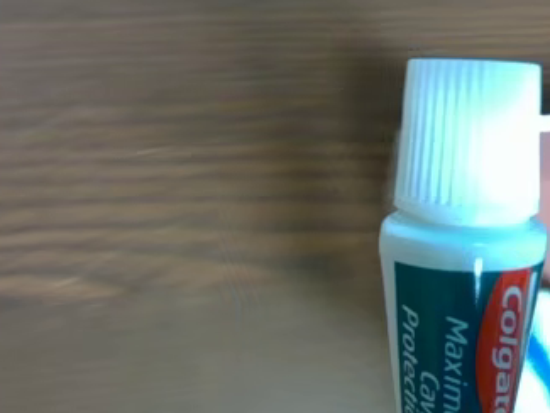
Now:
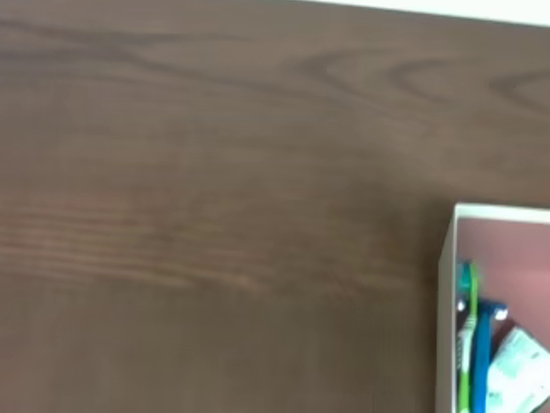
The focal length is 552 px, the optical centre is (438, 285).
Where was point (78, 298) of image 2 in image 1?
out of view
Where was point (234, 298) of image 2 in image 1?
[61, 316]
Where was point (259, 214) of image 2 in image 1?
[66, 152]
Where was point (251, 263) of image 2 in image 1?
[74, 247]
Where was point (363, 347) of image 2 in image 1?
[293, 359]
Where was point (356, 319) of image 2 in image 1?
[273, 313]
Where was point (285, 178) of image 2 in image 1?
[95, 74]
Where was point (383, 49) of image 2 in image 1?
out of view
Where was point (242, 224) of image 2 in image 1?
[40, 176]
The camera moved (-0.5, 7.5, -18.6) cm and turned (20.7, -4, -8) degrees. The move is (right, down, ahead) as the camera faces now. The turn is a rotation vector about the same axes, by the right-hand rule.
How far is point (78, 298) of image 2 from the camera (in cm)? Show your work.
In image 1: out of view, so can't triangulate
Depth ≈ 42.7 cm
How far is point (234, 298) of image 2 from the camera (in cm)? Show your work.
In image 1: (61, 316)
Lens distortion: small
With the camera's turn undone = (61, 316) rotated by (-20.7, 4, 8) degrees = (76, 468)
Disparity in y = 468 - 298 = 170 px
Pixels from centre = 468 - 285 = 183 px
Depth = (focal length × move down - pixels from centre × move ahead) / disparity = (552 × 7.5 - 183 × (-18.6)) / 170 = (4140 - (-3403.8)) / 170 = 7543.8 / 170 = 44.4 cm
